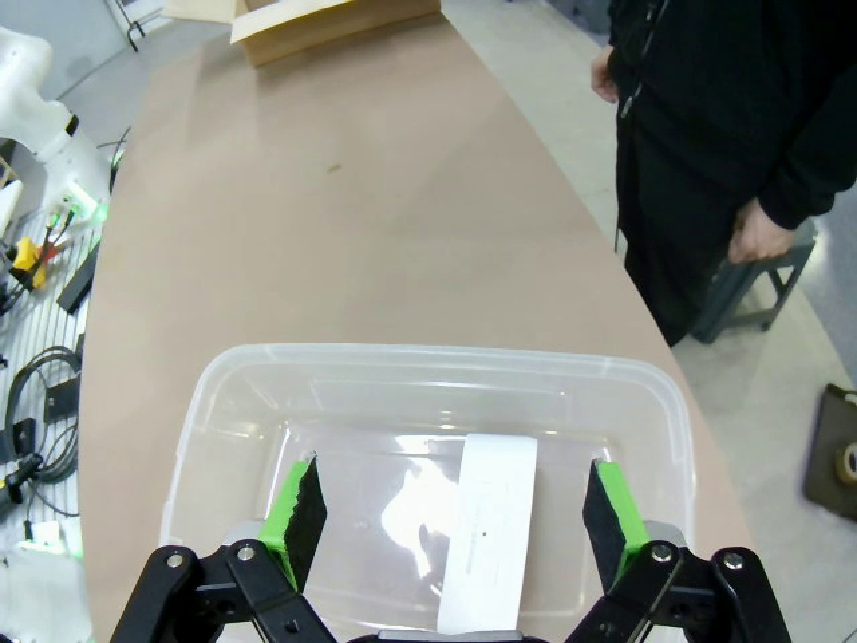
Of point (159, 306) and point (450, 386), point (450, 386) is higher.
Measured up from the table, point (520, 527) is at 7.1 cm.
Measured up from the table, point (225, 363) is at 10.2 cm.
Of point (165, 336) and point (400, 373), point (400, 373) is higher.
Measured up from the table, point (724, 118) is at 5.3 cm.
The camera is 37.6 cm above the table.
